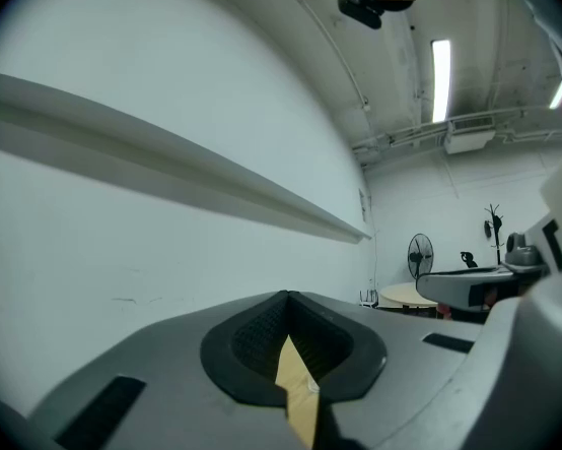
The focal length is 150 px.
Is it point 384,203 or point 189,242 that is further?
point 384,203

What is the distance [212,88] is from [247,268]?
75.6 centimetres

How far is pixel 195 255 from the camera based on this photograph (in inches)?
20.69

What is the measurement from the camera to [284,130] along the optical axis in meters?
0.785

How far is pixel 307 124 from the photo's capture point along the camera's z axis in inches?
42.43

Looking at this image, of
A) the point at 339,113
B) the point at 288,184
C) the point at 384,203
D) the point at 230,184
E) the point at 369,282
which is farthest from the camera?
the point at 384,203

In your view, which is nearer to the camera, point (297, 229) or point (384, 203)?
point (297, 229)

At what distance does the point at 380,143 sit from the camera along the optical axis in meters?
2.543

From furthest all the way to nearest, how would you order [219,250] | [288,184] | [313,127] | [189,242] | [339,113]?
1. [339,113]
2. [313,127]
3. [288,184]
4. [219,250]
5. [189,242]

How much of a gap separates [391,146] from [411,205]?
128.8 centimetres

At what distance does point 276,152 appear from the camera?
702 millimetres

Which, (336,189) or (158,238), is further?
(336,189)

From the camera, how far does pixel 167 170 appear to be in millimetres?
462

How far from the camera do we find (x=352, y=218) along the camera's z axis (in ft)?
5.662

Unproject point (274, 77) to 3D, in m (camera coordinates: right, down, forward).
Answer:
(-0.046, -0.983, 0.777)

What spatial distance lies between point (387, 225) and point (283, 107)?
3.078 metres

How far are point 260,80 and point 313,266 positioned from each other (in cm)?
132.1

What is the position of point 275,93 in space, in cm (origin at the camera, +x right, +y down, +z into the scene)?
(-3.6, -80.0, 75.8)

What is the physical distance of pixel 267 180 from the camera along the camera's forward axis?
64.7 centimetres

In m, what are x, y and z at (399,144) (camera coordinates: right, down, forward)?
(2.316, -1.556, 2.330)

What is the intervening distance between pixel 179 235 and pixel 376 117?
9.729ft

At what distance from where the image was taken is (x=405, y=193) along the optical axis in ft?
8.910

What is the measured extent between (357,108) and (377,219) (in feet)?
7.332
